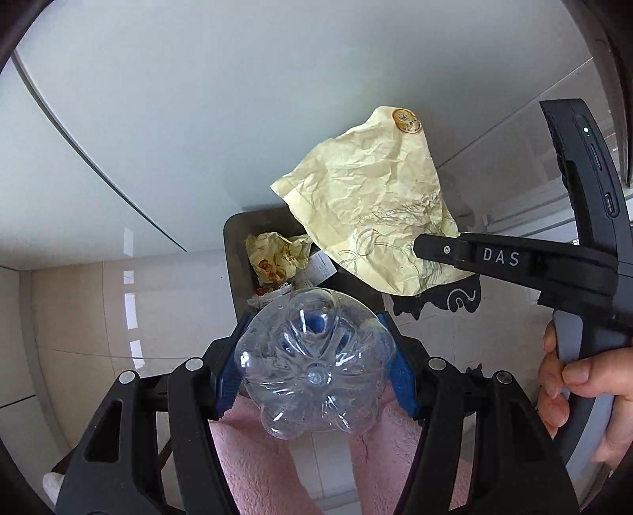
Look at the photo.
If you stretched a string from the yellow wrapper located at (376, 206) straight to the dark trash bin located at (234, 254), how long would it be? Roughly is fine.

21 centimeters

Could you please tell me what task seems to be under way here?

A clear plastic bottle held in the gripper seems to be on its way into a trash bin.

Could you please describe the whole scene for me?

A hand-held gripper with black arms and blue pads holds a clear plastic bottle above a tiled floor, and a person's hand is on the device at the right. Beyond the bottle is a dark bin containing crumpled wrappers, with a pale yellow paper bag next to it. Smooth light-coloured panels stand behind the bin, and someone's legs in fuzzy pink clothing are visible at the bottom.

which one is more distant the dark trash bin located at (234, 254) or the yellow wrapper located at (376, 206)

the dark trash bin

From where this photo was taken, how far away is the spot at (253, 160)? Roughly is fine.

22 centimeters

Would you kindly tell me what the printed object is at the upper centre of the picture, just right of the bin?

It is a crumpled, pale yellow paper bag or wrapper with a small round orange-brown emblem near its top.

